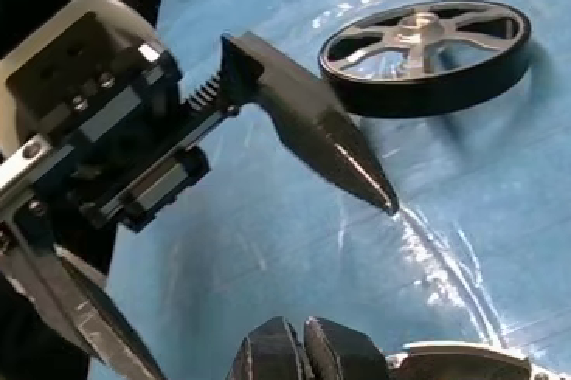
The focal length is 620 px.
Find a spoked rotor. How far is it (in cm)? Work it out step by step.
Pixel: (427, 55)
Opposite edges: (321, 71), (524, 48)
Apparent span = sqrt((524 - 321)^2 + (71 - 48)^2) = 204 px
Physical span ≈ 7.7 cm
Depth = focal length * physical span / apparent span = 620 * 7.7 / 204 = 23.4 cm
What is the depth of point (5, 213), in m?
0.17
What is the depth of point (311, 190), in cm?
26.4
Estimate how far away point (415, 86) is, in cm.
22.7
